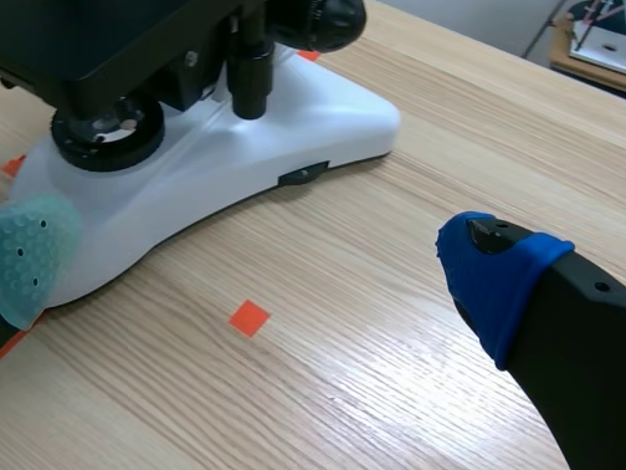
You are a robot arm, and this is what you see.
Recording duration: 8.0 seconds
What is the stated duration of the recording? 8.0 seconds
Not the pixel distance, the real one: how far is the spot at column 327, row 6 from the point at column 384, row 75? ~19.9 centimetres
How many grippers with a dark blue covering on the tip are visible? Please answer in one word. One
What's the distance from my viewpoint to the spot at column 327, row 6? ~27.7 centimetres
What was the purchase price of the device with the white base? The purchase price of the device cannot be determined from the photo.
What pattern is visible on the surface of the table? The table surface displays a light wood grain with fine streaks.
